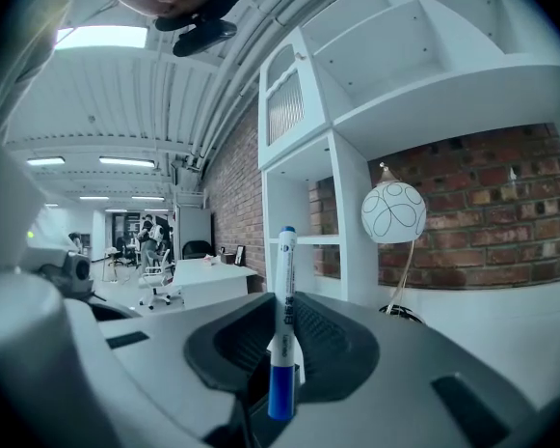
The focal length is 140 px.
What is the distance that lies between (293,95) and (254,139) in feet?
3.229

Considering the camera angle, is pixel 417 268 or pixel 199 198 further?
pixel 199 198

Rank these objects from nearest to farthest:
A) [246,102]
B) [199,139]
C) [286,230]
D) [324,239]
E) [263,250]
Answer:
[286,230] → [324,239] → [263,250] → [246,102] → [199,139]

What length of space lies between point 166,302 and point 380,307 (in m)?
2.621

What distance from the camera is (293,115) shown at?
367mm

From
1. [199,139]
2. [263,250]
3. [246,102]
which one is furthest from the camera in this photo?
[199,139]

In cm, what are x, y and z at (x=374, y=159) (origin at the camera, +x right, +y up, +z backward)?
(35.4, 24.3, -45.9)

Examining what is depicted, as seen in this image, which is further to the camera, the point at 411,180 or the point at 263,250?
the point at 263,250

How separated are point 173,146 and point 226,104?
1751mm

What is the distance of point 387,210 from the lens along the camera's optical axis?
213mm

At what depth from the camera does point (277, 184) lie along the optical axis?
1.687 ft

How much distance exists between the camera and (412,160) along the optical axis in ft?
1.171

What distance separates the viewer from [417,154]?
13.33 inches

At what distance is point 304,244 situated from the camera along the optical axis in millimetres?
569

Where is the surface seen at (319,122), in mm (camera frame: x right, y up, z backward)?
(88, 233, -284)

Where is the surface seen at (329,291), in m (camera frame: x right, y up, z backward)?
(0.194, -0.269, -0.533)

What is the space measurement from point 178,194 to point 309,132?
3193mm

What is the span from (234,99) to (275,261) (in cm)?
178.9

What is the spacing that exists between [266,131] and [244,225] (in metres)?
0.996

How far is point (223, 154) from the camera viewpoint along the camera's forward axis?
204.1 cm

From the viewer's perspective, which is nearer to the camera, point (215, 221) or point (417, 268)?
point (417, 268)

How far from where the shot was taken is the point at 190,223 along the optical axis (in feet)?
6.747

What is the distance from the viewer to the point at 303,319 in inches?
3.67
